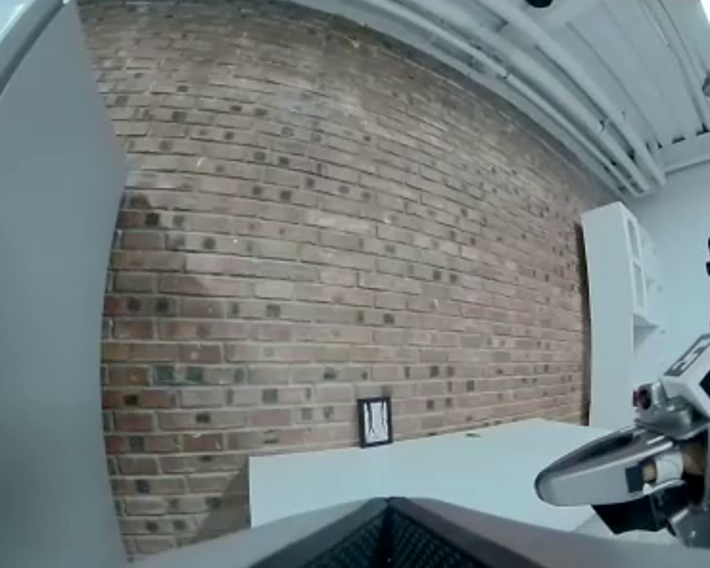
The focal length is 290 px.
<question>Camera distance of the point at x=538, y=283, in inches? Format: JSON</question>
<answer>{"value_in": 51.2}</answer>
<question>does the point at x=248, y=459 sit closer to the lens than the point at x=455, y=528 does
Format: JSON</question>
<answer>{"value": false}</answer>
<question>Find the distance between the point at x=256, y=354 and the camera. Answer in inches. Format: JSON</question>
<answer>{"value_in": 29.8}</answer>
